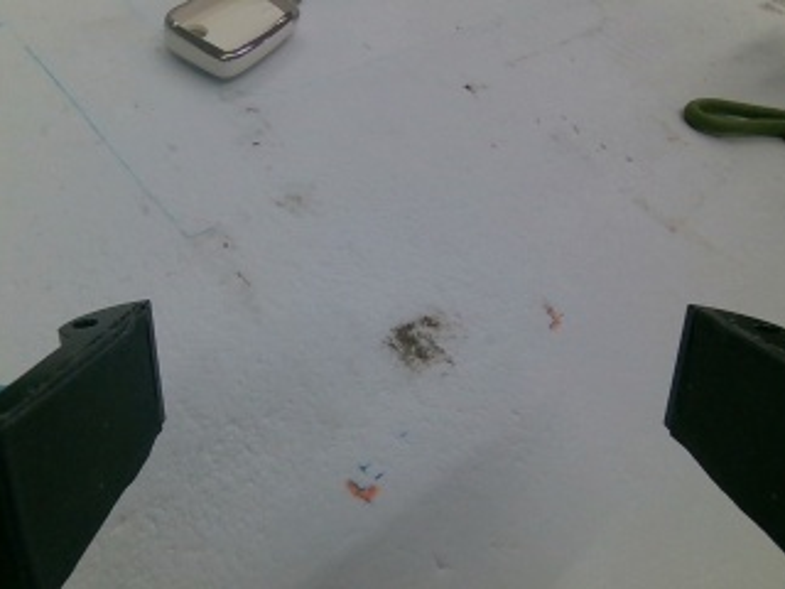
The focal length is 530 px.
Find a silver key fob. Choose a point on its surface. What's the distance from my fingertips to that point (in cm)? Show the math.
Where the fingertips would meet: at (406, 329), depth ≈ 11.4 cm
Silver key fob: at (224, 33), depth ≈ 24.4 cm
Ahead = object depth - fingertip depth = 24.4 - 11.4 = 13.0 cm
Right of the fingertips ≈ -7.2 cm
Down from the fingertips ≈ -12.8 cm
Distance = √(ahead² + right² + down²) = √(13.0² + (-7.2)² + (-12.8)²) = 19.6 cm
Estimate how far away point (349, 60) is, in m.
0.270
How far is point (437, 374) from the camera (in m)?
0.179
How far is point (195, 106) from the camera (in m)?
0.229
